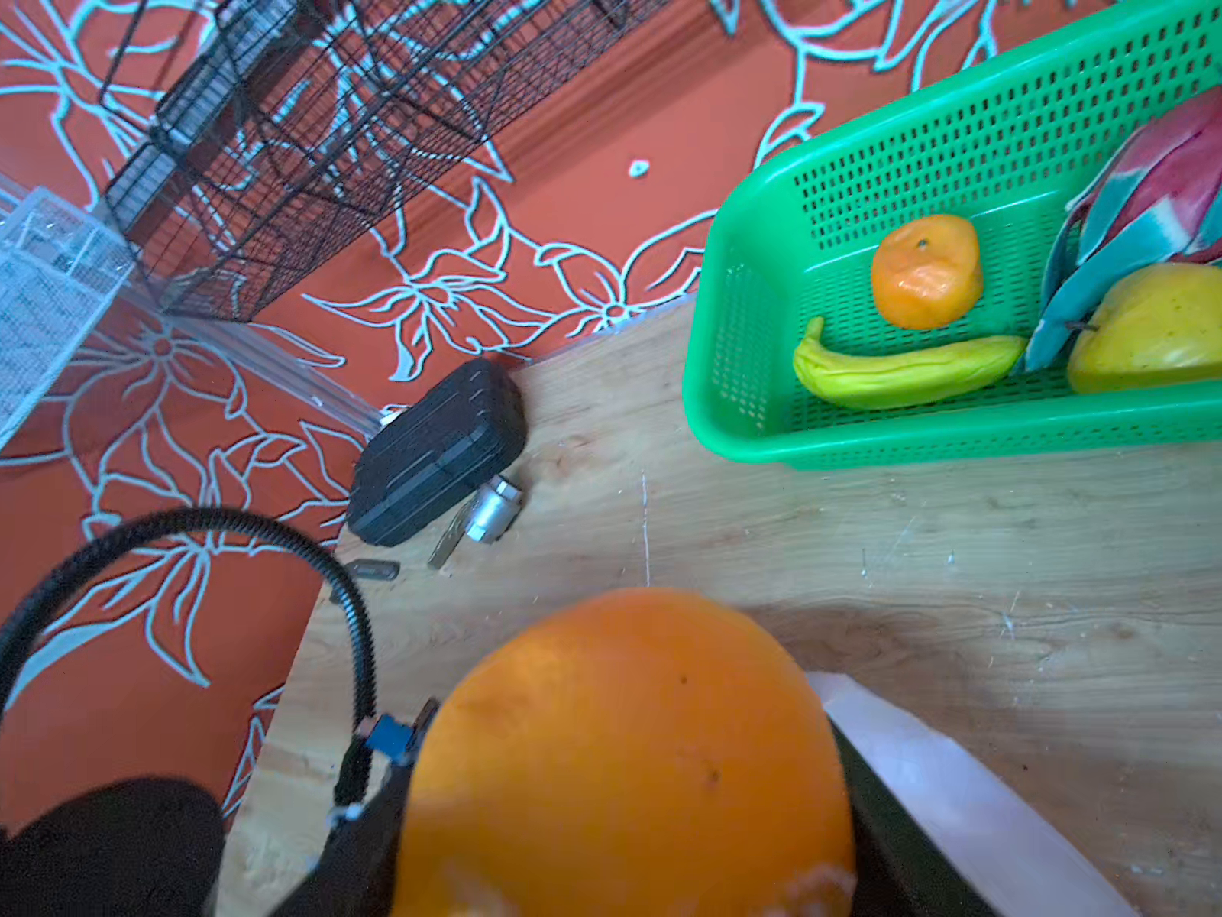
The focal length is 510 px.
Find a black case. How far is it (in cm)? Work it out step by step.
Position in the image: (454, 441)
Endpoints: (346, 521), (518, 389)
Apparent size = √((518 − 346)² + (521 − 389)²) = 217 px
True size ≈ 26.0 cm
Depth = focal length × true size / apparent size = 510 × 26.0 / 217 = 61.1 cm
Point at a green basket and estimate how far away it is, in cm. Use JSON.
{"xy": [998, 141], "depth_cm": 36.7}
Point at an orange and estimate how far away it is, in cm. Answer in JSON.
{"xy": [627, 778], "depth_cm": 6.4}
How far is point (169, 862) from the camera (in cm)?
18.1
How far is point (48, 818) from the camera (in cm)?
18.5
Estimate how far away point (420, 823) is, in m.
0.067
